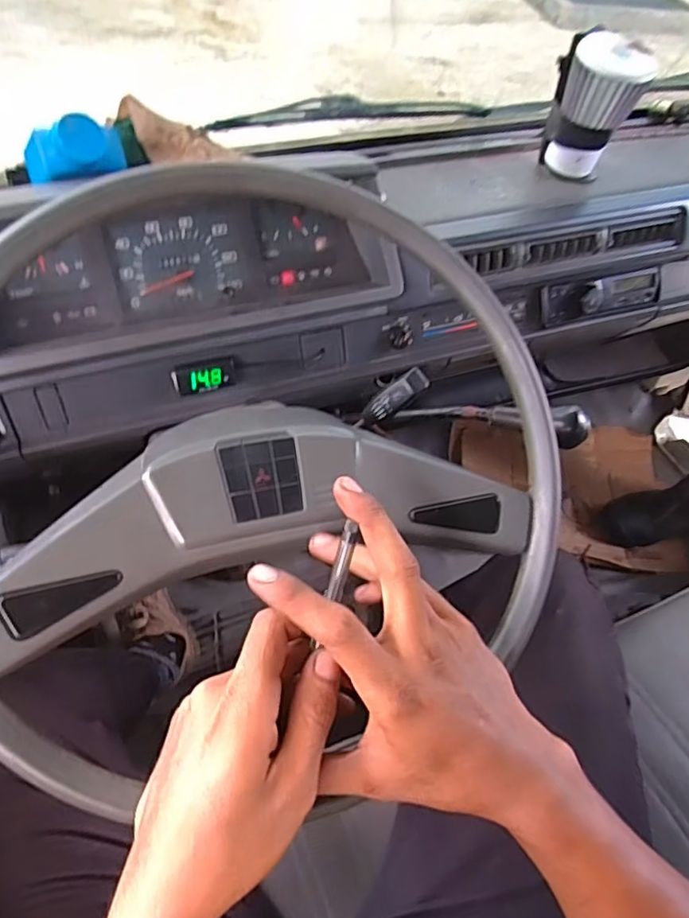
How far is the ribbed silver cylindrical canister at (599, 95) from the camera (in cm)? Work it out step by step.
Endpoints: (633, 41), (550, 173)
True size: about 17.5 cm
Size in pixels = sqrt((633 - 550)^2 + (173 - 41)^2) = 156 px
Focal length: about 590 px
Depth = focal length * true size / size in pixels = 590 * 17.5 / 156 = 66.2 cm
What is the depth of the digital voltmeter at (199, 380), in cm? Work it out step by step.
Endpoints: (173, 383), (234, 372)
True size: about 6.4 cm
Size in pixels = sqrt((234 - 173)^2 + (383 - 372)^2) = 62 px
Depth = focal length * true size / size in pixels = 590 * 6.4 / 62 = 60.9 cm
